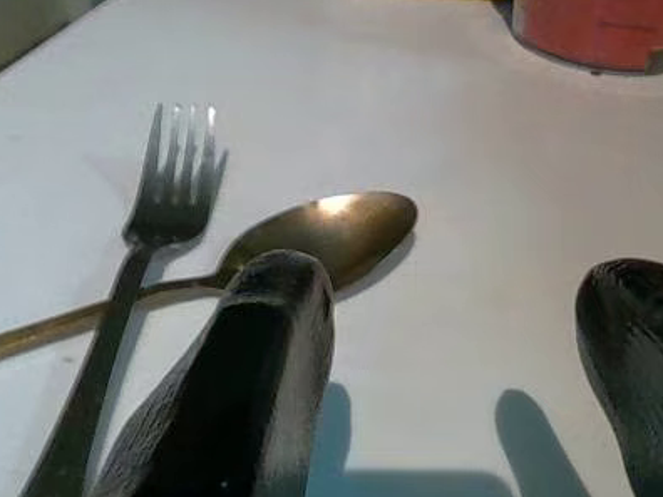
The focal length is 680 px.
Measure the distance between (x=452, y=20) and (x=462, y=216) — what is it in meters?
0.219

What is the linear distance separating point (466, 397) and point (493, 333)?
25mm

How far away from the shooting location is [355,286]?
202mm

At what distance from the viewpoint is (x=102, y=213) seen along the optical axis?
228 mm

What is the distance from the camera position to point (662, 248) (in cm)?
22.5

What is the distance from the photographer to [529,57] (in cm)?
36.5

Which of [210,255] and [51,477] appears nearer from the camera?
[51,477]

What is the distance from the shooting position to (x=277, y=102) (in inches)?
11.86

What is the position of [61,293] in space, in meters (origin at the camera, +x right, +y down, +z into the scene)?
(-0.074, 0.012, 0.197)

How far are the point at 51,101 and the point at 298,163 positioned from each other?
0.365 ft

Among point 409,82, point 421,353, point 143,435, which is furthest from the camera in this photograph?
point 409,82

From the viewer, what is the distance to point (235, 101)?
0.985 feet

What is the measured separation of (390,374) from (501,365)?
0.098 ft

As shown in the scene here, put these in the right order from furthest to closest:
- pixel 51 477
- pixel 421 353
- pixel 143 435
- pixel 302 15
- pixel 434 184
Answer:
1. pixel 302 15
2. pixel 434 184
3. pixel 421 353
4. pixel 51 477
5. pixel 143 435

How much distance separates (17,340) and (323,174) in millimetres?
116

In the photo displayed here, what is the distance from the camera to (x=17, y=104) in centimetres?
28.7

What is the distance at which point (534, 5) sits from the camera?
1.184 ft

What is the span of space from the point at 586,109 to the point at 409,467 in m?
0.225

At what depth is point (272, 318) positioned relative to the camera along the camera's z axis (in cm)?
8.3

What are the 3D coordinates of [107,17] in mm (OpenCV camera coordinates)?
(-119, -125, 377)

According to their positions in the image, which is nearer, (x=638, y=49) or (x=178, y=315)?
(x=178, y=315)

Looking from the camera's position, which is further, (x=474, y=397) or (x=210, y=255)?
(x=210, y=255)

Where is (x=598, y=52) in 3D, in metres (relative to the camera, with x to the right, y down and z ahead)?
(0.143, -0.105, 0.348)
